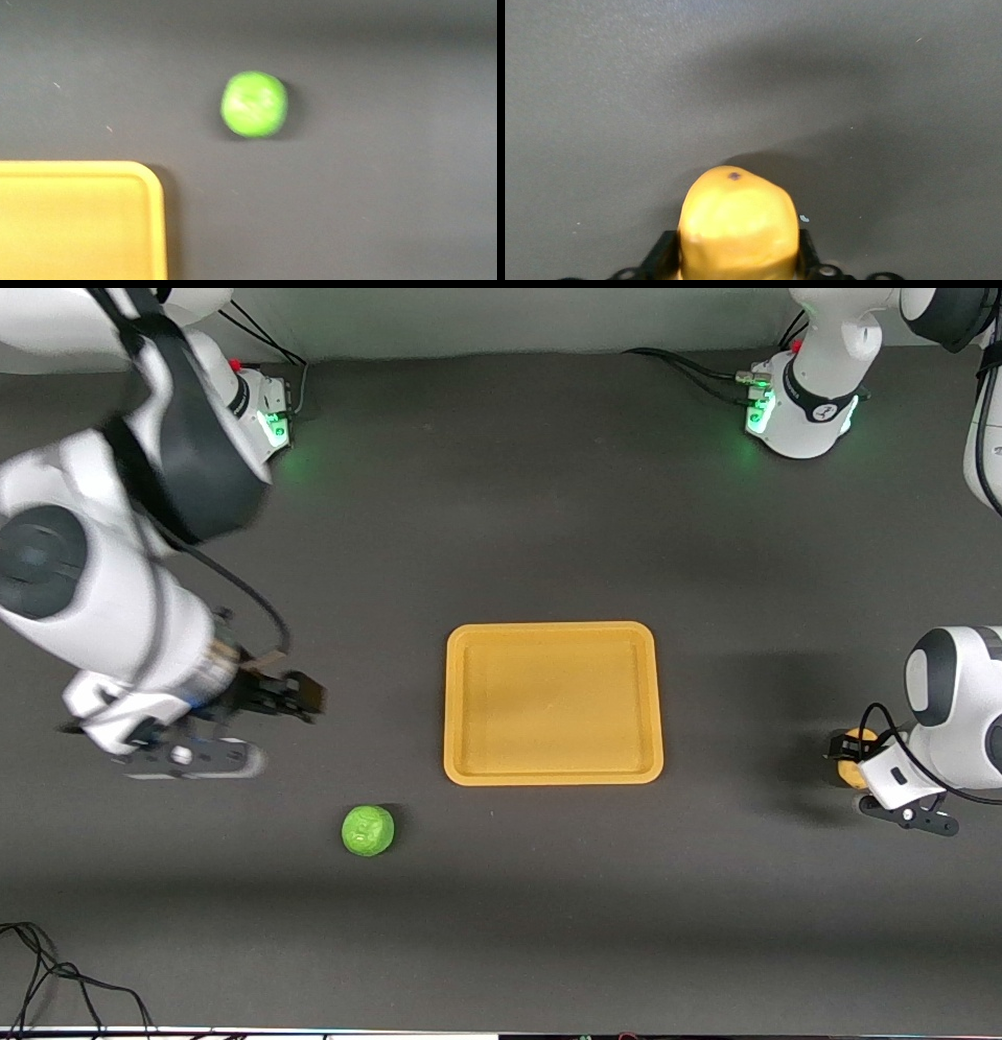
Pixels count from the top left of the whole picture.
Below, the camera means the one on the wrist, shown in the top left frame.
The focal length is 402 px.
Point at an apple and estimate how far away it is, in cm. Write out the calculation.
Position in the image: (254, 103)
Edges: (221, 96), (286, 113)
Span in pixels = √((286 − 221)² + (113 − 96)²) = 67 px
Real span ≈ 7.3 cm
Depth = focal length × real span ÷ span in pixels = 402 × 7.3 ÷ 67 = 43.8 cm
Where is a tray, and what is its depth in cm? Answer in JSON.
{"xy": [40, 254], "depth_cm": 51.4}
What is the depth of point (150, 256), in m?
0.510
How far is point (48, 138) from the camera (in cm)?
49.2
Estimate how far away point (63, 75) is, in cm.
48.0
